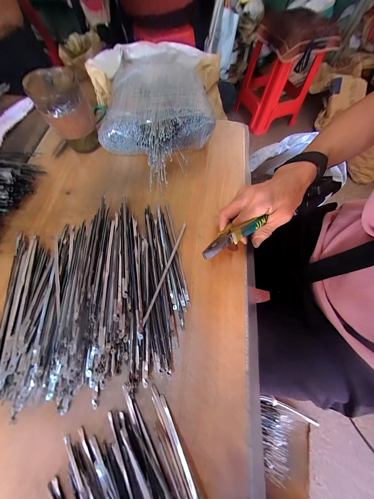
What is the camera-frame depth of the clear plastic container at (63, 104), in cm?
29.9
